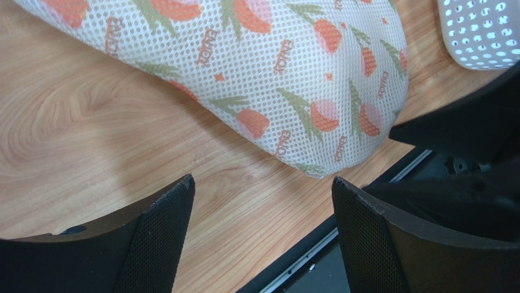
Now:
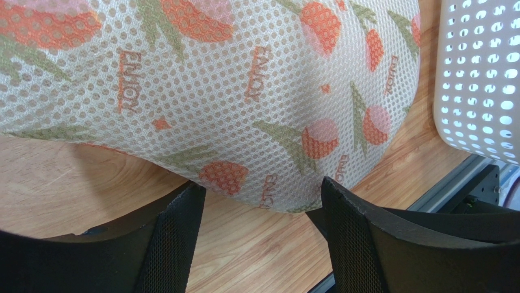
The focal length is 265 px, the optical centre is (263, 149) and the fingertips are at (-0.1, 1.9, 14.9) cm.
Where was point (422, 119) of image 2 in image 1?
[434, 48]
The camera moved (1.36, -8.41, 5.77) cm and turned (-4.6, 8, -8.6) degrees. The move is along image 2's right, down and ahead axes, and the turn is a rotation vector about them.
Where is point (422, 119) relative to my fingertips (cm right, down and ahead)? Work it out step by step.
Match in image 1: (434, 48)
Lens distortion: small
Without the rotation = (434, 48) rotated by (4.6, -8, 8.6) degrees = (403, 55)
Parallax in y = 55 - 119 = -64 px
Pixels from centre = 55 - 149 = -94 px
Depth = (focal length * move down - pixels from centre * move ahead) / parallax = (265 * (-8.41) - (-94) * 5.77) / (-64) = (-2228.65 - (-542.38)) / (-64) = -1686.27 / (-64) = 26.3 cm
Right of the camera ~ 15.9 cm
Down from the camera ~ -3.0 cm
Offset = (right, down, depth) - fingertips = (15.9, -3.0, 26.3) - (-0.1, 1.9, 14.9) = (16.0, -4.9, 11.4) cm
Is that point where the fingertips would close? no
